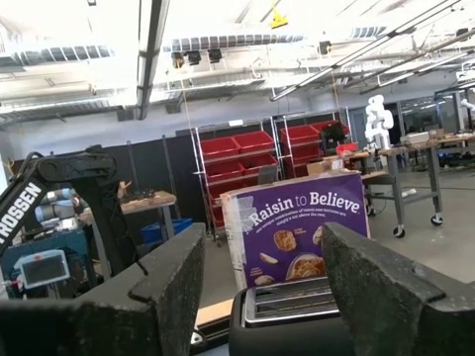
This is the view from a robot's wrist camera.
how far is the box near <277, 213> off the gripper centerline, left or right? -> right 5.4 cm
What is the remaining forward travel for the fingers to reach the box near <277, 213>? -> roughly 32.0 cm
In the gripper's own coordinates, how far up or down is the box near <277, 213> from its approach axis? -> down 15.2 cm
